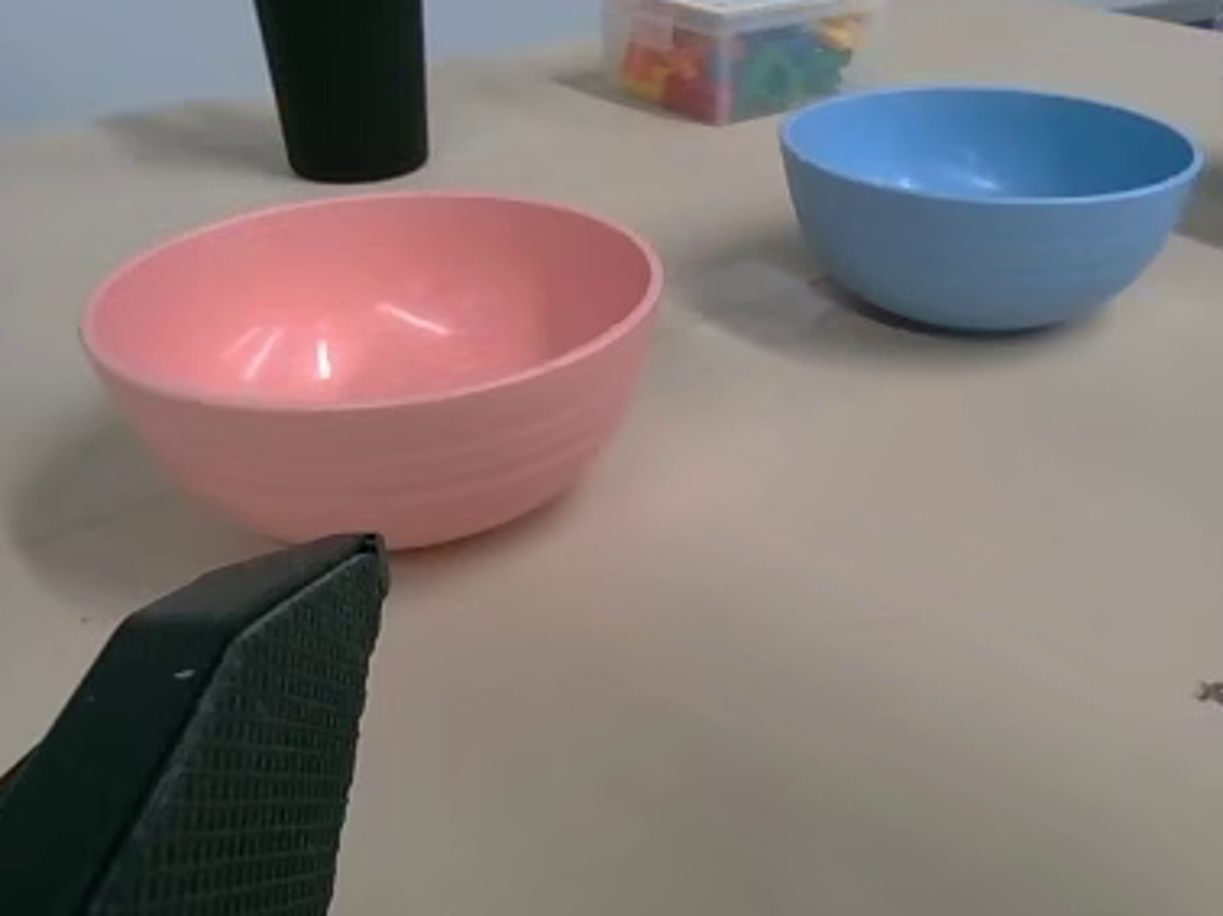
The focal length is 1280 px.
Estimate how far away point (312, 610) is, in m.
0.09
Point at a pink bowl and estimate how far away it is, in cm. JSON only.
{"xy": [412, 367], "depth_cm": 36.5}
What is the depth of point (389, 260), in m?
0.37
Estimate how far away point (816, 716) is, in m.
0.25
